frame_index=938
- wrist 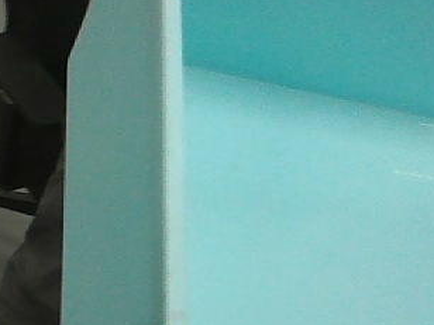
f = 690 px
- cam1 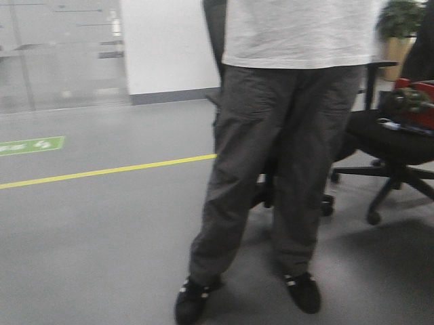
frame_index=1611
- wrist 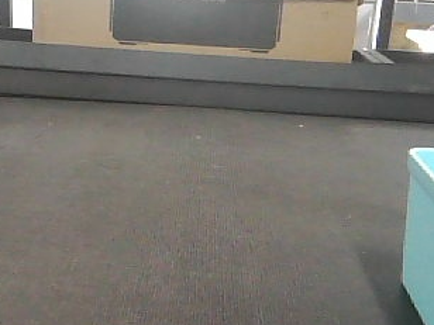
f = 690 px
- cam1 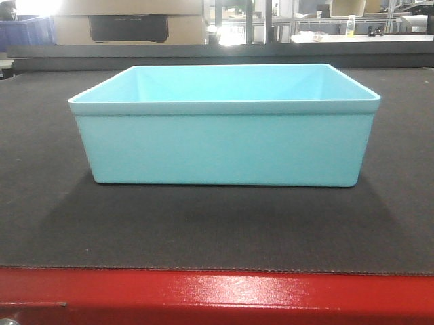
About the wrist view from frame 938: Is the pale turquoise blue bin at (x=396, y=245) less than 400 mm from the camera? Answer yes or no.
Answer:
Yes.
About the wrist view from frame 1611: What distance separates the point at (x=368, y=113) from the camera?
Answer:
989 mm.
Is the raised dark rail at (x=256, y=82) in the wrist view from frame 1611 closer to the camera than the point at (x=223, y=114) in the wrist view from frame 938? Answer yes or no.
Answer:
No.
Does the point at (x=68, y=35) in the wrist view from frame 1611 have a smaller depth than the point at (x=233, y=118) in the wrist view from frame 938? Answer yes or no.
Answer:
No.
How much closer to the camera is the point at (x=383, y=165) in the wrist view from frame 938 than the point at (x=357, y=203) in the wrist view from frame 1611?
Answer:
421 mm.
